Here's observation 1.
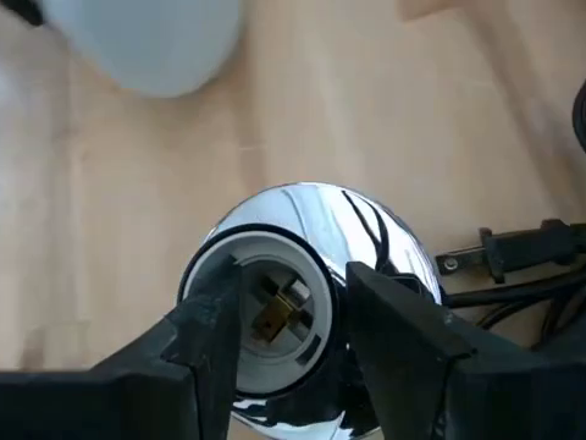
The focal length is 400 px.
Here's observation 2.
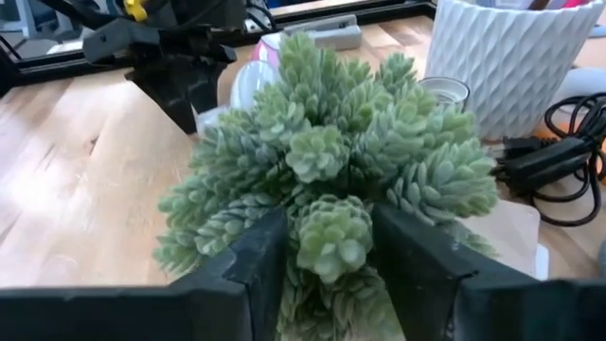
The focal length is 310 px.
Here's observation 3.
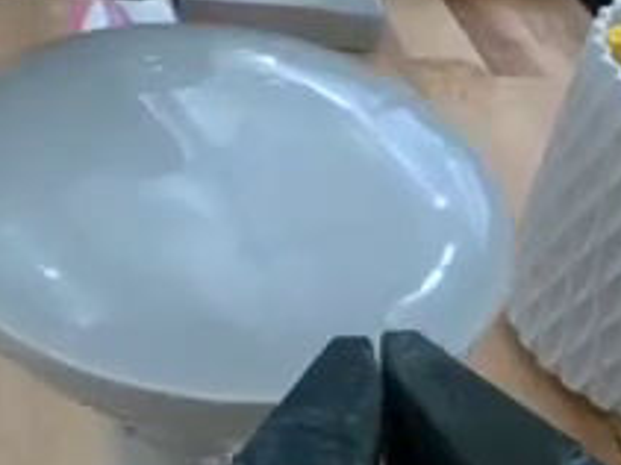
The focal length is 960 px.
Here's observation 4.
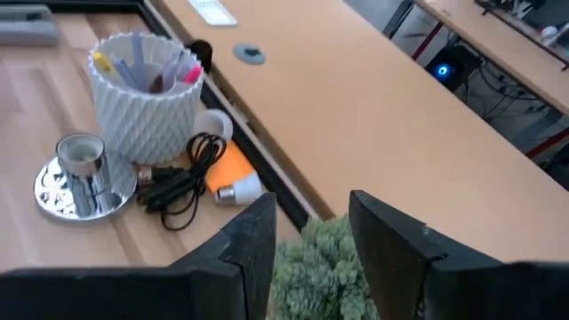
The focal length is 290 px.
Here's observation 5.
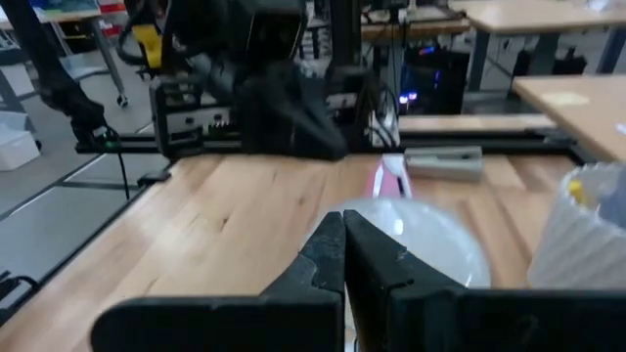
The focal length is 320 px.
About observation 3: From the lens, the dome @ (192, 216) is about 14.5 centimeters away.
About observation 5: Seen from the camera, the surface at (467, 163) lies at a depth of 50.0 centimeters.
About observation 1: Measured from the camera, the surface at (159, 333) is 6.6 centimeters away.
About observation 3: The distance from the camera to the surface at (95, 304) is 13.2 centimeters.
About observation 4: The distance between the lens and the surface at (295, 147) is 51.1 centimeters.
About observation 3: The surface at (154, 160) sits 15.1 centimeters from the camera.
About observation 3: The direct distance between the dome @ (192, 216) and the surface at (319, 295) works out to 2.3 centimeters.
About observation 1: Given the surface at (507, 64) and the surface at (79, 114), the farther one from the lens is the surface at (79, 114).
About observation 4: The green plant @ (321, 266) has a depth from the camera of 24.5 centimeters.
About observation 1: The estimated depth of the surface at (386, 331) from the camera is 8.0 centimeters.
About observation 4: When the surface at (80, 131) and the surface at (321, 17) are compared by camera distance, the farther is the surface at (321, 17).
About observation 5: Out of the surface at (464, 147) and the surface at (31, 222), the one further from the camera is the surface at (31, 222).
